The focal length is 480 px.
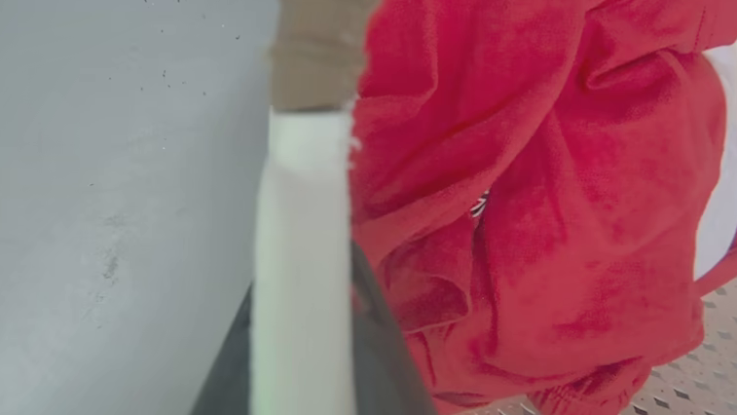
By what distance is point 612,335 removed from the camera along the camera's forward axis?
0.194 m

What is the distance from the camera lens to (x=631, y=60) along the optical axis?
18.6 cm

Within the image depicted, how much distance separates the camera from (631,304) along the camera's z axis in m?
0.193

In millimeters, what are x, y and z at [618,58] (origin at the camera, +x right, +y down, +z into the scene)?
(92, -55, 183)

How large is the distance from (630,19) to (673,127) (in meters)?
0.044

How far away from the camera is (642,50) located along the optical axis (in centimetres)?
18.5

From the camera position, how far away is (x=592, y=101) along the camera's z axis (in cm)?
18.5

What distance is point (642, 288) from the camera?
19.3 cm

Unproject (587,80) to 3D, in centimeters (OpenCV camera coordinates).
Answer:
(8.1, -4.7, 18.4)

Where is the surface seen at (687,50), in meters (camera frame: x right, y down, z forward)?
(0.125, -0.062, 0.195)

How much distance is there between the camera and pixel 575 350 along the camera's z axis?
19.3cm

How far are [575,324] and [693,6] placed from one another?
129 millimetres

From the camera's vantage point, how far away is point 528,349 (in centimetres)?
18.9

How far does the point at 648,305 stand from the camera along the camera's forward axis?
19.4cm
